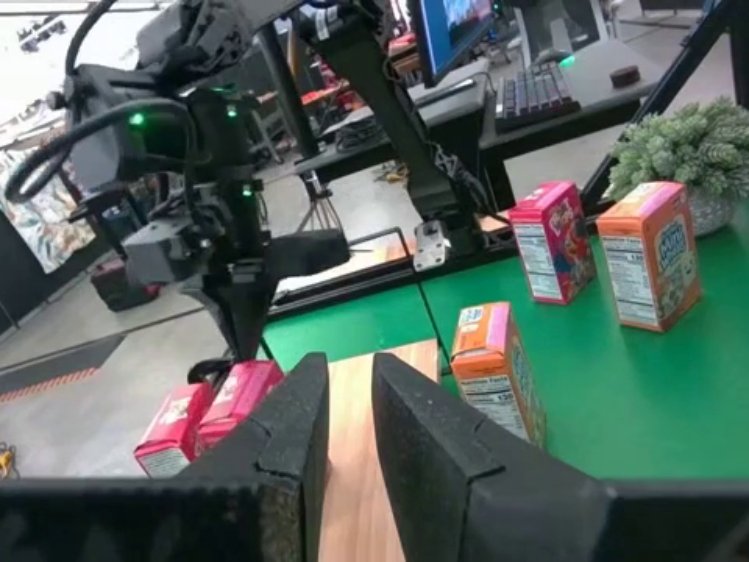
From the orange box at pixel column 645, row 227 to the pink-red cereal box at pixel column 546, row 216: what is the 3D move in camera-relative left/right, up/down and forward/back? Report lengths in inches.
Left 1.4 inches / up 0.9 inches / forward 4.1 inches
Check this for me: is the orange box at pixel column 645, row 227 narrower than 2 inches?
No
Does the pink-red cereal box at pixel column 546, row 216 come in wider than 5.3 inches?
No
